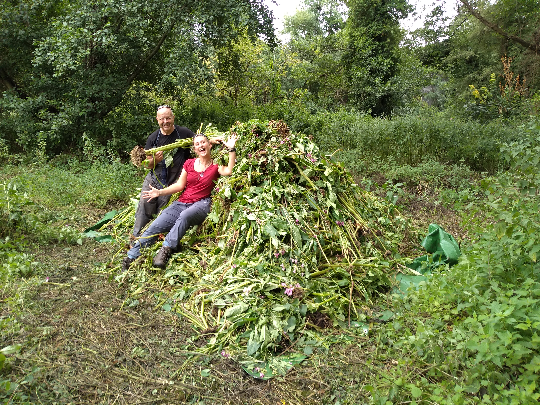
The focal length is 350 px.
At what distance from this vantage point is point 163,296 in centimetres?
319

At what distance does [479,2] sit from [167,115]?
46.1ft

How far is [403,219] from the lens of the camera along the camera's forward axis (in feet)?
13.4

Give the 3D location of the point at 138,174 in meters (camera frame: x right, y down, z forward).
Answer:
(-2.79, -0.59, 7.44)

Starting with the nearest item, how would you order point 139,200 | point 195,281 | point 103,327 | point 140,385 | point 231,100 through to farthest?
1. point 140,385
2. point 103,327
3. point 195,281
4. point 139,200
5. point 231,100

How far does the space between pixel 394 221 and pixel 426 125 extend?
3.58 m

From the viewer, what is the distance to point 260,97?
1656 centimetres

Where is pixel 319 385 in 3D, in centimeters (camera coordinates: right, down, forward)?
(31, 113, 216)

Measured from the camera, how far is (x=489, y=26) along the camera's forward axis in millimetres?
10773

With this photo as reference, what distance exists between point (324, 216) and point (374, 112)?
1546 cm

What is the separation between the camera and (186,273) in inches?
133

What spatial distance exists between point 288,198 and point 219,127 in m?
7.02

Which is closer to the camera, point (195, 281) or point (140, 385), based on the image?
point (140, 385)

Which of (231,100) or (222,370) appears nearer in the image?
(222,370)

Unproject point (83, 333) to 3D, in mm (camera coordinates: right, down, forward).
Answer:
(-1401, 980, 2625)

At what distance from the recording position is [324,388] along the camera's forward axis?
6.98 ft

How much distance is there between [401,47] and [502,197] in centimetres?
1825

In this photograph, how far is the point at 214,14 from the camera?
23.8 feet

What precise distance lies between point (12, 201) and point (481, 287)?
4.80 m

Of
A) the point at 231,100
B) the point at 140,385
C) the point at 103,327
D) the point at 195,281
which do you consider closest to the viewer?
the point at 140,385

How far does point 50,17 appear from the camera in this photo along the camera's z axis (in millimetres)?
8828

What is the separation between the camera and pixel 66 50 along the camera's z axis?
6.91 metres

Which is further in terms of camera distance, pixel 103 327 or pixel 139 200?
pixel 139 200
